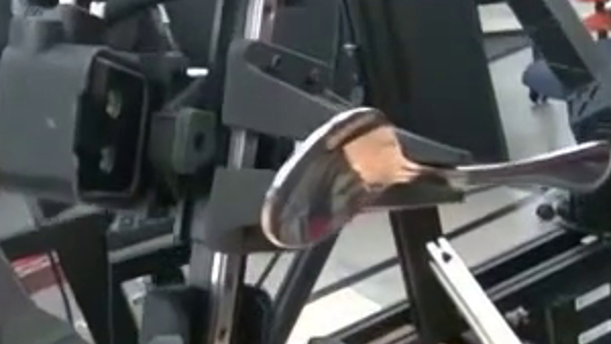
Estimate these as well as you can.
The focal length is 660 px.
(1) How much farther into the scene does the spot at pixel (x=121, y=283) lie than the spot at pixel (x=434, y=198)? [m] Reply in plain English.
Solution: Around 0.746 m, I think.
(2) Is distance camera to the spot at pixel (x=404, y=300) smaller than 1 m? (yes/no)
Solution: yes
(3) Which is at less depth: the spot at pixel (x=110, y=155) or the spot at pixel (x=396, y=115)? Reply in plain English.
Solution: Going with the spot at pixel (x=110, y=155).
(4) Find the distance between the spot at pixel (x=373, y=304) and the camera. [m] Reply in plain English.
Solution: It's roughly 0.732 m from the lens.
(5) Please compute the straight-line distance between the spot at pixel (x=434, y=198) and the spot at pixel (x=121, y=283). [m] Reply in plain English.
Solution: approx 0.824 m
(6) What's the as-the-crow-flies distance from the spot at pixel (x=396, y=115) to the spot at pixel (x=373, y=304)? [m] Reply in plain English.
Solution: 0.234 m
